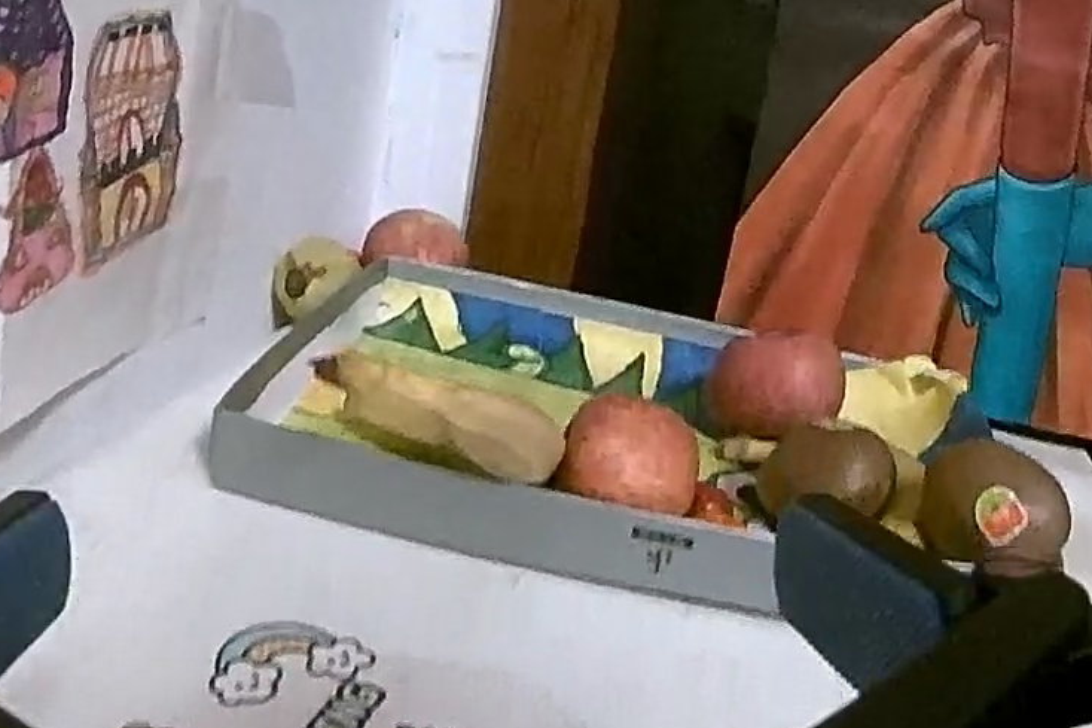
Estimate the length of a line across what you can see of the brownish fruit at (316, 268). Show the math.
Actual size ~ 5.2 cm
Endpoints: (274, 305), (343, 245)
Apparent size = sqrt((343 - 274)**2 + (305 - 245)**2) = 91 px
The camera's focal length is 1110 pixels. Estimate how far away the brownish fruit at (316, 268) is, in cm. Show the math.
Depth = focal length * actual size / apparent size = 1110 * 5.2 / 91 = 63.4 cm
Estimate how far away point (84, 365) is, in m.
0.448
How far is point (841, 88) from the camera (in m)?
0.864
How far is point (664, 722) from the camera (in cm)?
33.6
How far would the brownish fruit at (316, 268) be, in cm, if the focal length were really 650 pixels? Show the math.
Depth = focal length * actual size / apparent size = 650 * 5.2 / 91 = 37.1 cm
